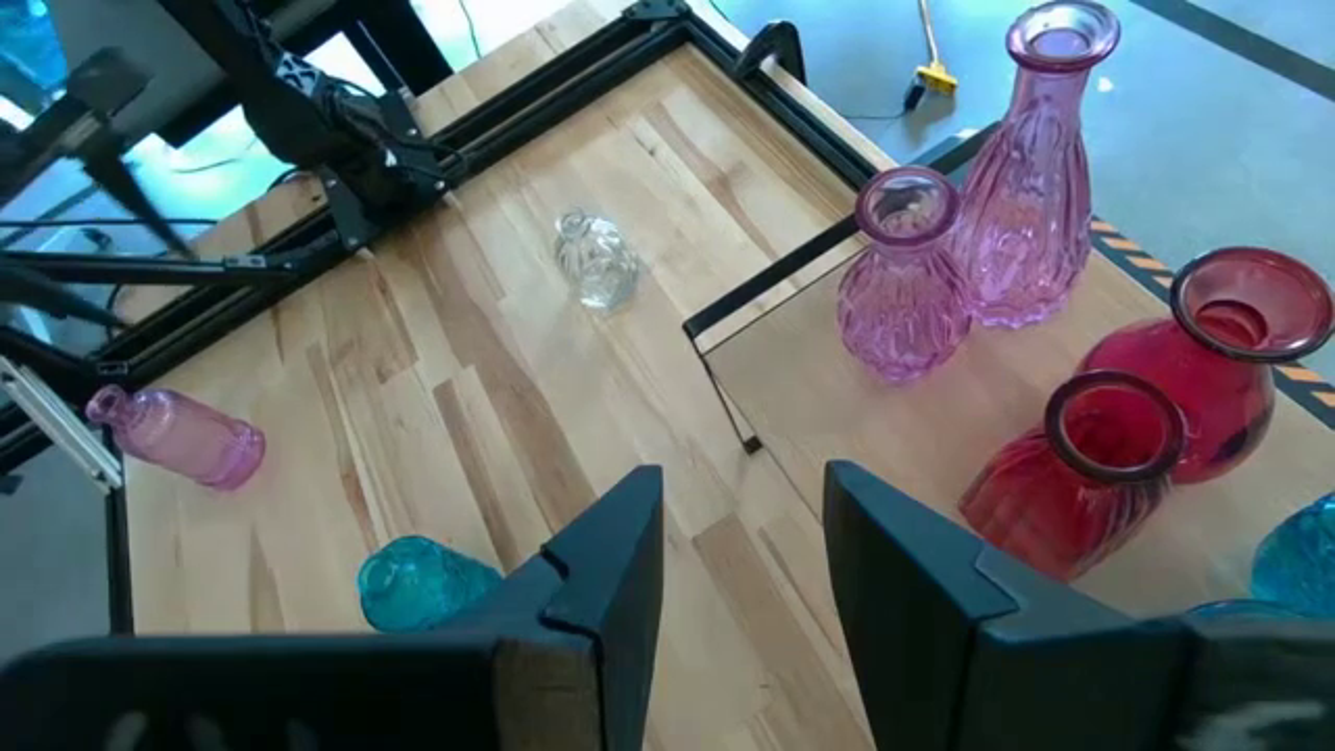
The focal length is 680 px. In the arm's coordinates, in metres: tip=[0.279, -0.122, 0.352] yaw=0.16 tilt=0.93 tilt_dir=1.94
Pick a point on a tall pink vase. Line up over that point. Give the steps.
Tall pink vase: at (1023, 238)
Going straight down, the gripper lands at: (863, 698)
Gap right in the image: about 0.101 m
Gap up in the image: about 0.161 m
Image right, in the arm's axes = (cos(yaw), sin(yaw)) = (cos(0.16), sin(0.16)) = (0.987, 0.159)
Image up, in the arm's axes = (-sin(yaw), cos(yaw)) = (-0.159, 0.987)
Move = gap right * image right + gap up * image up = 0.101 * (0.987, 0.159) + 0.161 * (-0.159, 0.987) = (0.074, 0.175) m
New position = tip + move = (0.279, -0.122) + (0.074, 0.175) = (0.353, 0.053) m
Distance to move = sqrt(0.074^2 + 0.175^2) = 0.190 m
Lined up before moving (within 0.02 m)? 0.190 >= 0.02, so no
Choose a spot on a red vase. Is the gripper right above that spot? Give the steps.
Red vase: at (1248, 299)
Going straight down, the gripper lands at: (863, 698)
Gap right in the image: about 0.149 m
Gap up in the image: about 0.093 m
Image right, in the arm's axes = (cos(yaw), sin(yaw)) = (cos(0.16), sin(0.16)) = (0.987, 0.159)
Image up, in the arm's axes = (-sin(yaw), cos(yaw)) = (-0.159, 0.987)
Move = gap right * image right + gap up * image up = 0.149 * (0.987, 0.159) + 0.093 * (-0.159, 0.987) = (0.132, 0.115) m
New position = tip + move = (0.279, -0.122) + (0.132, 0.115) = (0.411, -0.007) m
Distance to move = sqrt(0.132^2 + 0.115^2) = 0.175 m
Lined up (within 0.02 m)? 0.175 >= 0.02, so no
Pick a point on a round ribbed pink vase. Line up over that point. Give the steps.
Round ribbed pink vase: at (902, 288)
Going straight down, the gripper lands at: (863, 698)
Gap right in the image: about 0.046 m
Gap up in the image: about 0.139 m
Image right, in the arm's axes = (cos(yaw), sin(yaw)) = (cos(0.16), sin(0.16)) = (0.987, 0.159)
Image up, in the arm's axes = (-sin(yaw), cos(yaw)) = (-0.159, 0.987)
Move = gap right * image right + gap up * image up = 0.046 * (0.987, 0.159) + 0.139 * (-0.159, 0.987) = (0.023, 0.145) m
New position = tip + move = (0.279, -0.122) + (0.023, 0.145) = (0.302, 0.023) m
Distance to move = sqrt(0.023^2 + 0.145^2) = 0.147 m
Lined up before moving (within 0.02 m)? 0.147 >= 0.02, so no
